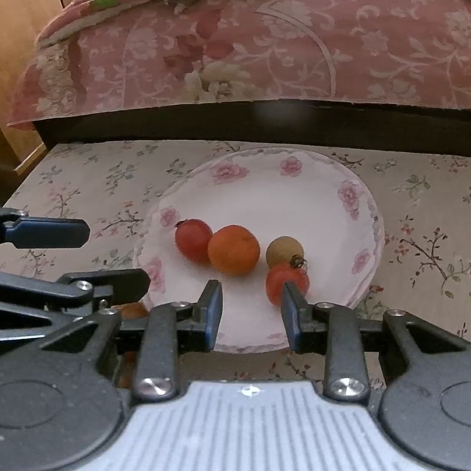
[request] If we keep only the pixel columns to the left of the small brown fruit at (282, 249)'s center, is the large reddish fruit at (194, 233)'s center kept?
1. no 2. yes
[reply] 2.
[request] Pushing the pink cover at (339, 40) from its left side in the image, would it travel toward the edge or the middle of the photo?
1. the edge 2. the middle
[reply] 1.
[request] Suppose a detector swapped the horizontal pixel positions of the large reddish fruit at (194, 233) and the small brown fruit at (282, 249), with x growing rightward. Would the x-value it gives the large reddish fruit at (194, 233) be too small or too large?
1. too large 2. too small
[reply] 1.
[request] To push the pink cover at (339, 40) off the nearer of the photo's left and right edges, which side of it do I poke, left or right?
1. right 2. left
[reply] 2.
